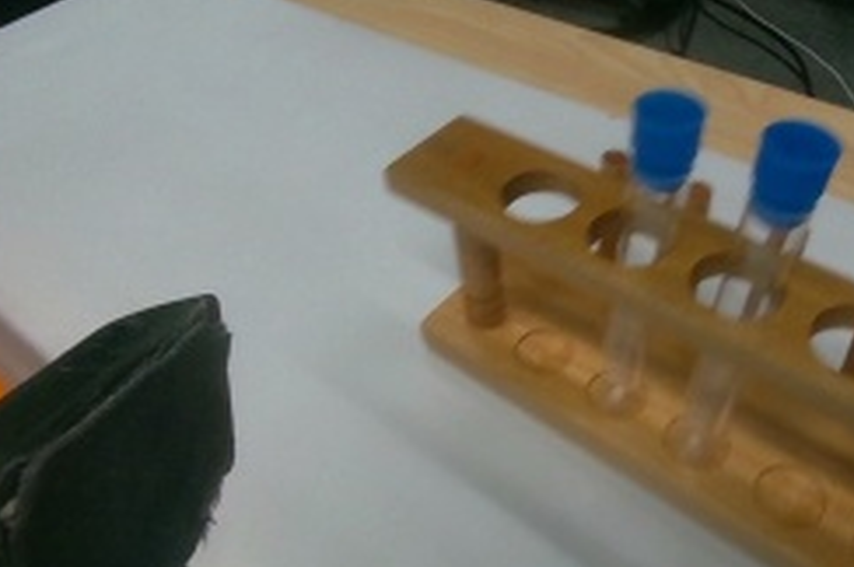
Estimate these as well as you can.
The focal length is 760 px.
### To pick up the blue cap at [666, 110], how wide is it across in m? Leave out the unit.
0.014

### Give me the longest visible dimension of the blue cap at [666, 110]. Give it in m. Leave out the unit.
0.020

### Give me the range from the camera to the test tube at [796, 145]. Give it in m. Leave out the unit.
0.154

